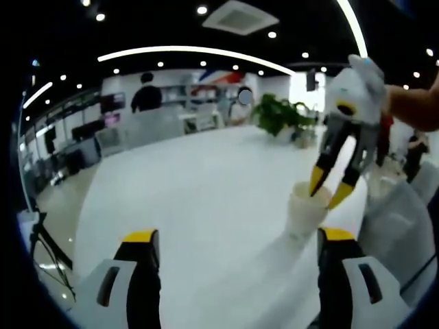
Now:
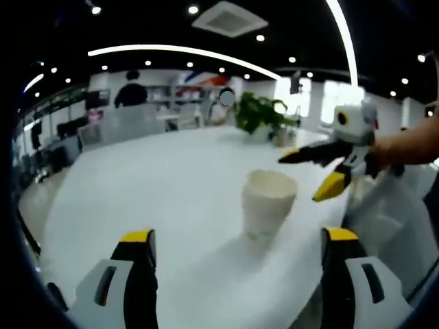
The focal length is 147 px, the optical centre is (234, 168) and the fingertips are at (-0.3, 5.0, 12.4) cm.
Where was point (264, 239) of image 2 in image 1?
[303, 239]
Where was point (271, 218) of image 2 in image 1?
[311, 220]
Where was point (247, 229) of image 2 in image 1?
[290, 231]
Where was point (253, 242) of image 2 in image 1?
[295, 242]
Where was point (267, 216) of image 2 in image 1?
[307, 218]
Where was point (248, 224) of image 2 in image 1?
[291, 226]
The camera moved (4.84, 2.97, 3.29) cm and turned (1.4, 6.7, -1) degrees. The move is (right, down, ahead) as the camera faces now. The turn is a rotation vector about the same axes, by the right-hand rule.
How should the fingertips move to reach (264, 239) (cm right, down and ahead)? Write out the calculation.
In image 1: (303, 239)
Lens distortion: too large to triangulate
Depth: about 19.8 cm
Right of the camera: about 4.5 cm
Down from the camera: about 10.6 cm
Offset = (right, down, depth) - fingertips = (4.5, 10.6, 19.8) - (-0.3, 5.0, 12.4) = (4.8, 5.6, 7.4) cm
Would closing now pinch that exact spot? no
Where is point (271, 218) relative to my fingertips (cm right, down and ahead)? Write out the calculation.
In image 1: (311, 220)
Lens distortion: too large to triangulate
Depth: about 17.2 cm
Right of the camera: about 4.7 cm
Down from the camera: about 6.3 cm
Offset = (right, down, depth) - fingertips = (4.7, 6.3, 17.2) - (-0.3, 5.0, 12.4) = (5.0, 1.3, 4.8) cm
Would closing now pinch that exact spot? no
